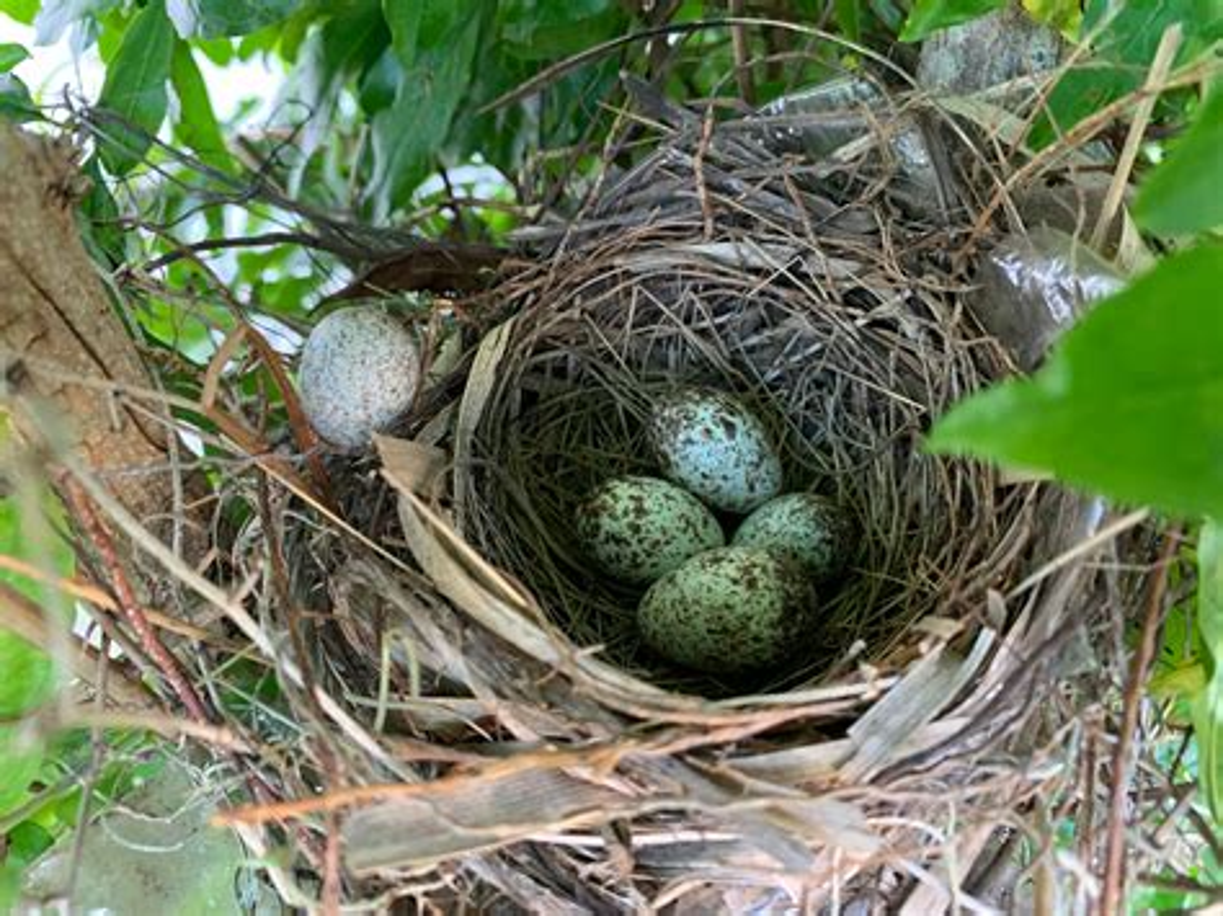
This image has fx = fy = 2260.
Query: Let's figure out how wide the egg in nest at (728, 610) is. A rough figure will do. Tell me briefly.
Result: Around 2 cm across.
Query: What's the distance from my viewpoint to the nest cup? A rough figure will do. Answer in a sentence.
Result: The nest cup sits about 36 cm away.
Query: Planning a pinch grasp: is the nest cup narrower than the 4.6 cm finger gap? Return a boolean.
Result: false
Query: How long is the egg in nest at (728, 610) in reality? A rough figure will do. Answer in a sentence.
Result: That's around 3 cm.
